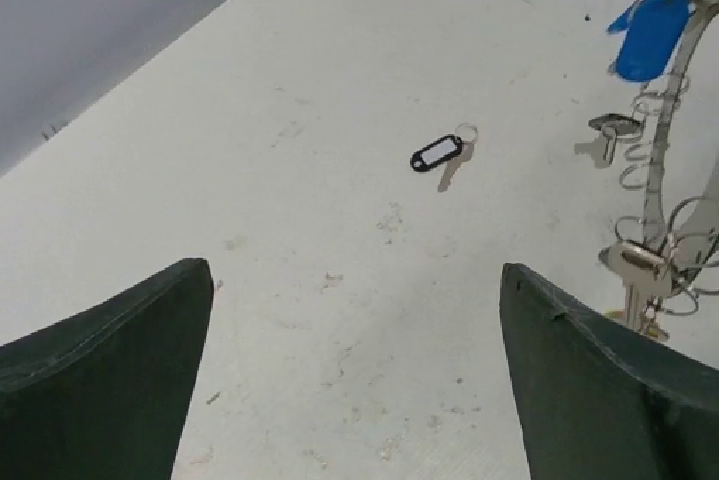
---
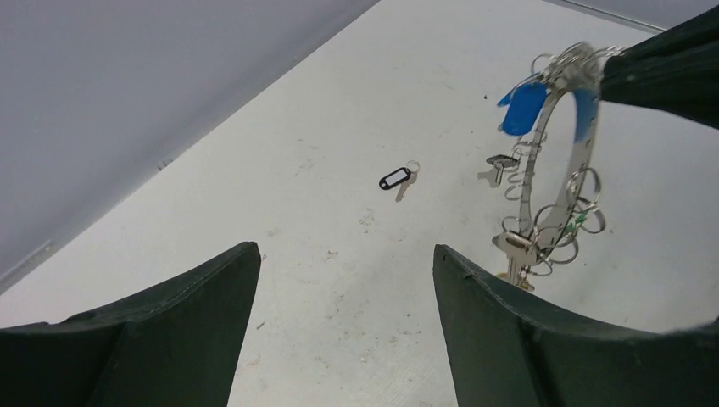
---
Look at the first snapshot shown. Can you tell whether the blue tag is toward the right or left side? Right
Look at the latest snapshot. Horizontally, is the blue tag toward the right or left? Right
